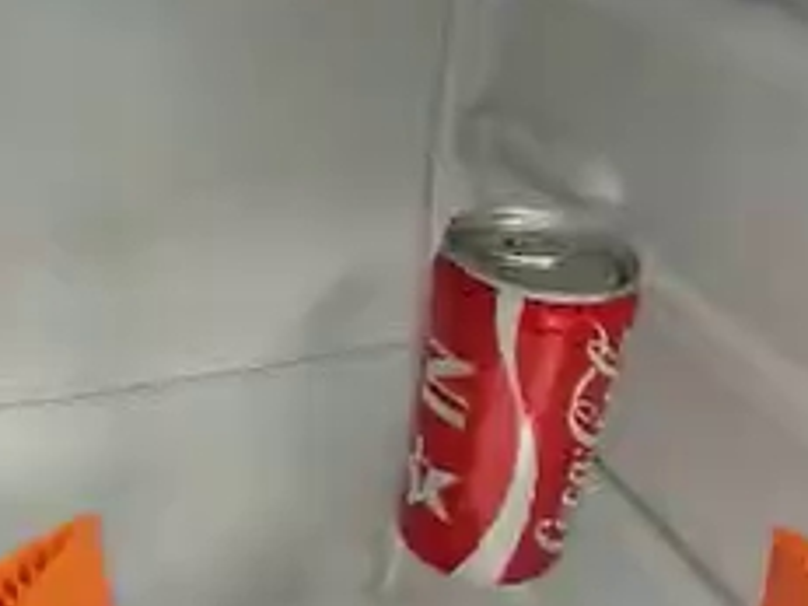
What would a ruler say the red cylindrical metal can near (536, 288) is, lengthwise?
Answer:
4 inches
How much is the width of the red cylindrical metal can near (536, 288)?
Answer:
2 inches
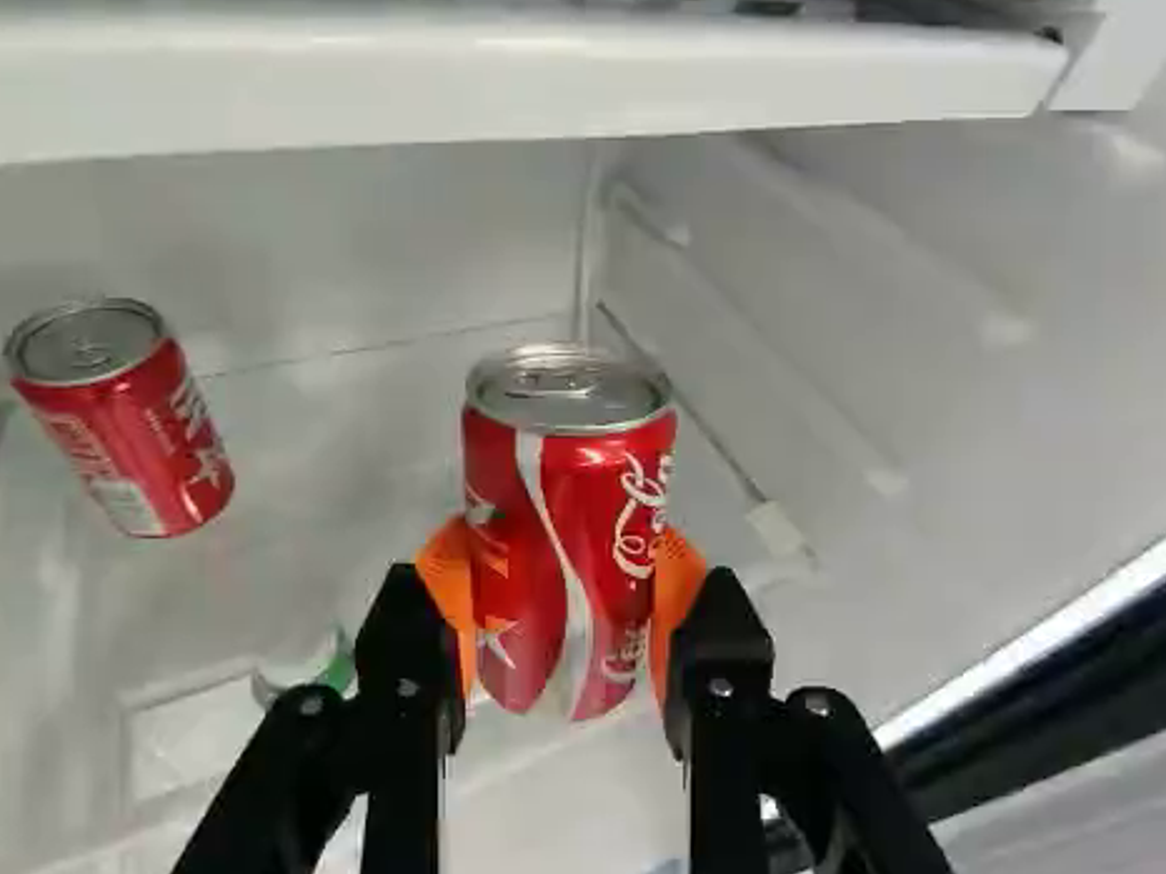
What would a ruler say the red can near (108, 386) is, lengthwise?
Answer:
4 inches
